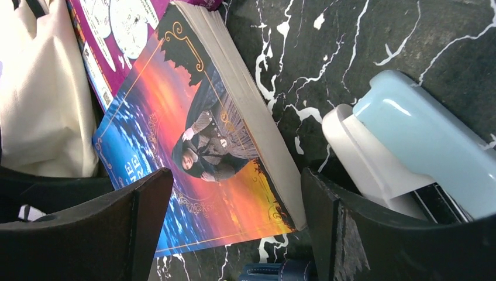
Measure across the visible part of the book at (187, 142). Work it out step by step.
True size ≈ 14.5 cm
Edge pixels: (142, 51), (238, 242)
Size in the image = √((238 − 142)² + (242 − 51)²) = 214 px
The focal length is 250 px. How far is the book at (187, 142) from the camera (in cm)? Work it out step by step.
Distance from the camera = focal length × true size / size in the image = 250 × 14.5 / 214 = 16.9 cm
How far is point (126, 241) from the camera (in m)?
0.092
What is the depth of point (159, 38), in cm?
15.9
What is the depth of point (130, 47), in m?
0.201
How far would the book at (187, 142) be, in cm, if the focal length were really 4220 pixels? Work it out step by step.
Distance from the camera = focal length × true size / size in the image = 4220 × 14.5 / 214 = 285.9 cm
